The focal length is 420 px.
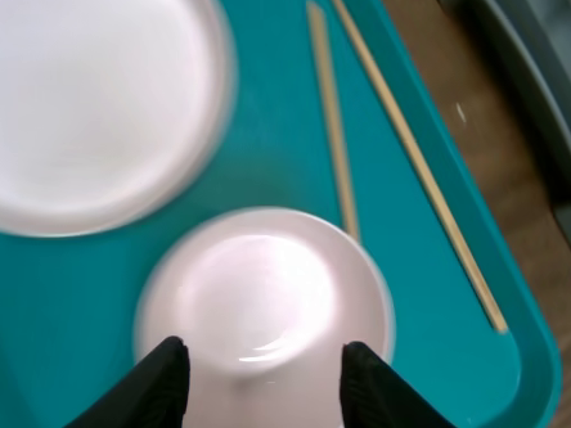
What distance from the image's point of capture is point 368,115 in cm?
26.4

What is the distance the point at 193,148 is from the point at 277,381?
0.458 ft

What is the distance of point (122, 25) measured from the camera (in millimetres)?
241

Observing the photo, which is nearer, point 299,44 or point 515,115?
point 299,44

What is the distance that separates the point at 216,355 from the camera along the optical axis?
23.3 centimetres

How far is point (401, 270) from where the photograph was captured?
261 mm

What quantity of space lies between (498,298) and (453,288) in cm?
2.9

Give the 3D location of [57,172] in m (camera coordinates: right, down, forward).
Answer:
(-0.130, -0.023, 0.230)

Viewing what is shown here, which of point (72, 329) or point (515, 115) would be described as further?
point (515, 115)

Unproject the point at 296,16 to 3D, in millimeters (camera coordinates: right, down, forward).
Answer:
(7, -125, 262)

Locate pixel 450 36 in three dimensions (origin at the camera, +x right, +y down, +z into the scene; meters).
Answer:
(0.109, -0.118, 0.280)

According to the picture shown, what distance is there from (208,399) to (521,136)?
0.255 m

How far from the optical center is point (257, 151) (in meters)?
0.253

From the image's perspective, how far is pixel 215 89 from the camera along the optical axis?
0.788ft

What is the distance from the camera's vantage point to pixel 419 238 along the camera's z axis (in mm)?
264

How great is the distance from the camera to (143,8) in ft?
0.793

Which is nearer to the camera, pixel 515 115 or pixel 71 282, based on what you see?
pixel 71 282

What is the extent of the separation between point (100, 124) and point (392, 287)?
0.199 meters

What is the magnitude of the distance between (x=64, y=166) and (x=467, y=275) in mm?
250

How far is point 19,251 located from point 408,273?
0.230 meters

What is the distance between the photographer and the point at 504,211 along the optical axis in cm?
27.7
